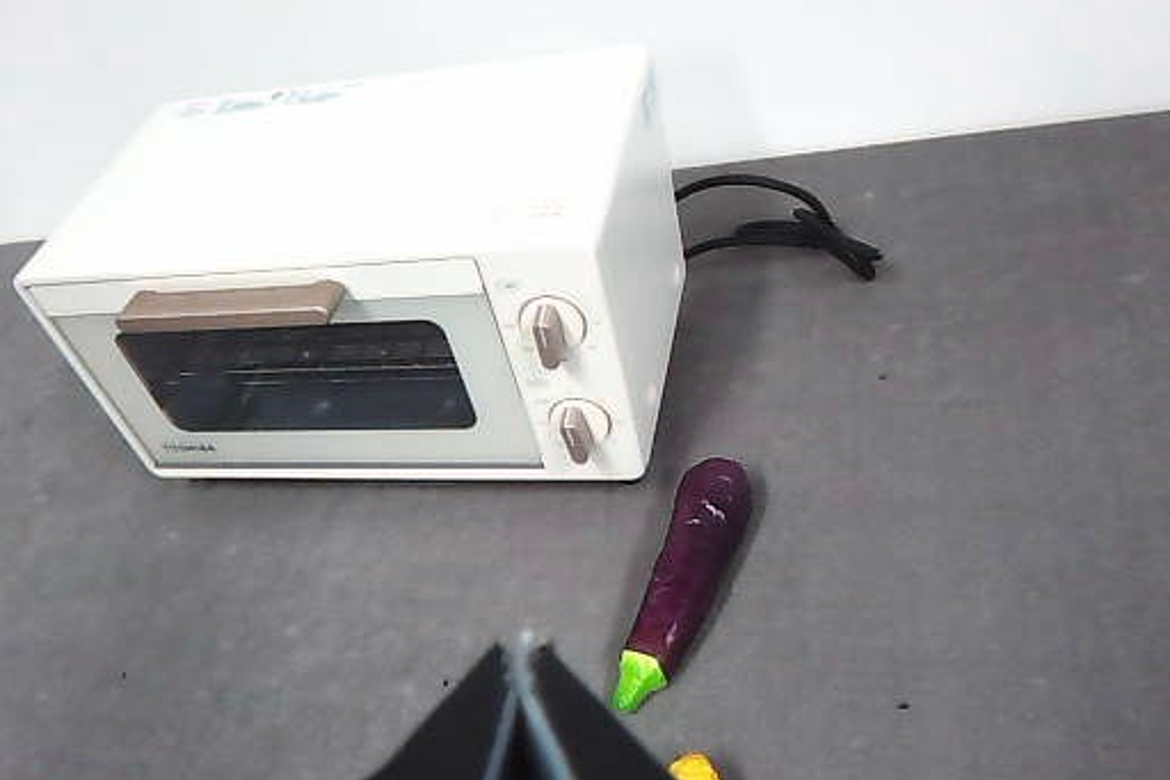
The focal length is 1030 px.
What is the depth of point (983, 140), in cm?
83.5
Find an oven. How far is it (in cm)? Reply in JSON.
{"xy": [375, 275], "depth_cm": 55.2}
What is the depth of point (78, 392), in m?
0.87
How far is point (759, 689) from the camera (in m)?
0.55
